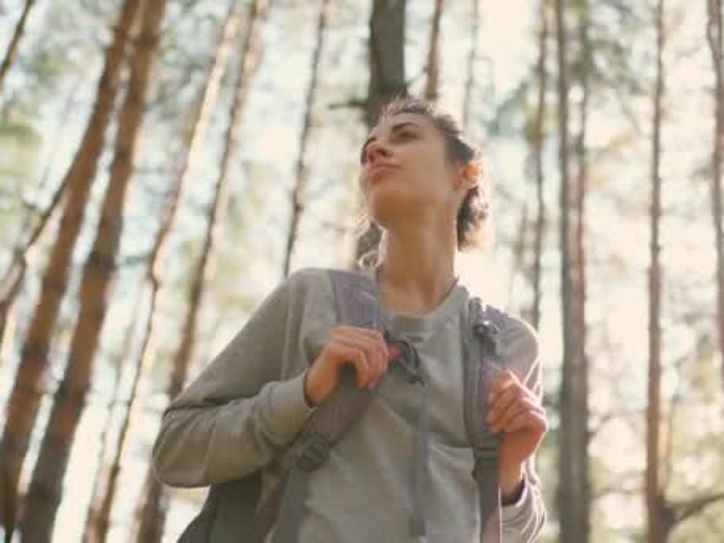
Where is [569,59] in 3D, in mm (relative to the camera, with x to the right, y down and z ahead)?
(2002, -2047, 8961)

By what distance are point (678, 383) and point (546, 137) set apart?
9.41 ft

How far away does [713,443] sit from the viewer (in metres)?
10.1

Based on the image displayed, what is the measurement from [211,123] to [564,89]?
3.57 metres

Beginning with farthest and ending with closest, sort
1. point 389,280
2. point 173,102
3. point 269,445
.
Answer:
point 173,102 > point 389,280 > point 269,445

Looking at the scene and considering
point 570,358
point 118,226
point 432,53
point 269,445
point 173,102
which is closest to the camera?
point 269,445

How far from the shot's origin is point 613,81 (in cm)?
870

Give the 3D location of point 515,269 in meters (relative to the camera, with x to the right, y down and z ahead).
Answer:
(1.68, -0.03, 10.19)

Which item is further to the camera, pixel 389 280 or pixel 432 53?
pixel 432 53

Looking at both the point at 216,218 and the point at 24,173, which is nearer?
the point at 216,218

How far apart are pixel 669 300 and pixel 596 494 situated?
2997 mm

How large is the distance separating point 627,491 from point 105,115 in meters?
8.44

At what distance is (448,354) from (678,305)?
8033mm

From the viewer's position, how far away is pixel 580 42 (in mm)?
8508

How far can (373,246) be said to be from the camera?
2.60 m

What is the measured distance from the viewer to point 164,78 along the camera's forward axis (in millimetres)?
8233

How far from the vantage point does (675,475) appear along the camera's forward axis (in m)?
10.7

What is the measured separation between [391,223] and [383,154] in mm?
133

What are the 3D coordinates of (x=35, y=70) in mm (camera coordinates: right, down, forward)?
(-2923, -1800, 8413)

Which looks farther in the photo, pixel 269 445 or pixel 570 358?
pixel 570 358

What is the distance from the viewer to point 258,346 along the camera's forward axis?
1560 mm

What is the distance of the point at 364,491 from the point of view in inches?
53.5

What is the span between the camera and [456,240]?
6.47 feet
